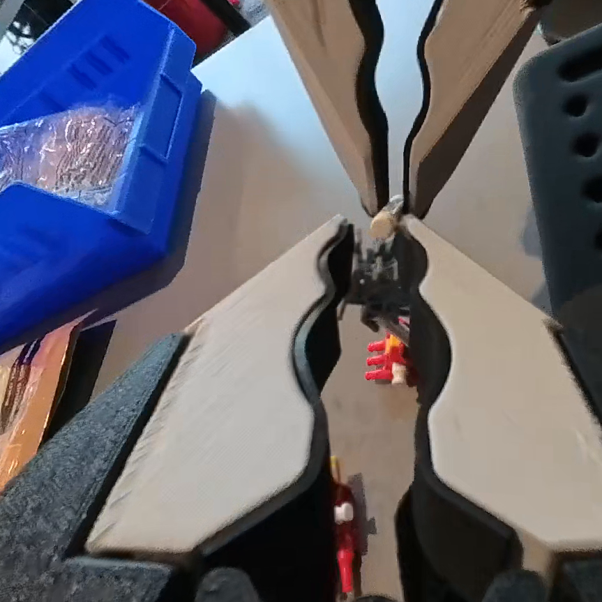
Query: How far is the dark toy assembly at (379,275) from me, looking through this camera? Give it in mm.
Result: 158
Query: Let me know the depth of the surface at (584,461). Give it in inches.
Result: 2.7
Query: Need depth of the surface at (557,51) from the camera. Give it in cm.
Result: 21.6
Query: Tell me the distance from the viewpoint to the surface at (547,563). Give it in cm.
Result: 6.0
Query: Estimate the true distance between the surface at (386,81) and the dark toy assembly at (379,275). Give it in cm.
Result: 21.0
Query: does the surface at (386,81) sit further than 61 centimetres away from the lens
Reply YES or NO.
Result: NO
